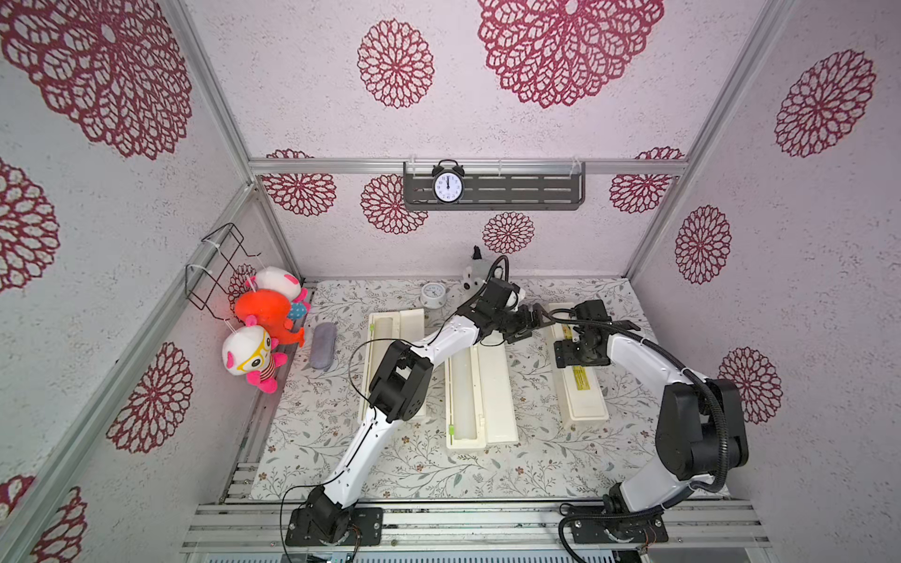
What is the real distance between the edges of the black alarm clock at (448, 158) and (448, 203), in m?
0.121
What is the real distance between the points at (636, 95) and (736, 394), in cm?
73.0
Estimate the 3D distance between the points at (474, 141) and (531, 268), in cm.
51.2
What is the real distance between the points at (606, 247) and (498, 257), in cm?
55.3
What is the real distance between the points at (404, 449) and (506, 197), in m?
0.713
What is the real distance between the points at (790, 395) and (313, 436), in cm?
105.6
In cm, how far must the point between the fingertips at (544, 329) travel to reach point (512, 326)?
12.3
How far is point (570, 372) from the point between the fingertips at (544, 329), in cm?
13.4
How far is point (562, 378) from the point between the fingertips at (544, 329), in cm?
14.2
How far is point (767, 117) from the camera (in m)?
0.731
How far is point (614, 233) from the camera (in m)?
1.146
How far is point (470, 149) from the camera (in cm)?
93.2
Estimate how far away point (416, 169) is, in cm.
94.5
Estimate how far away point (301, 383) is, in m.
0.982
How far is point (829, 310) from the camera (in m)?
0.627
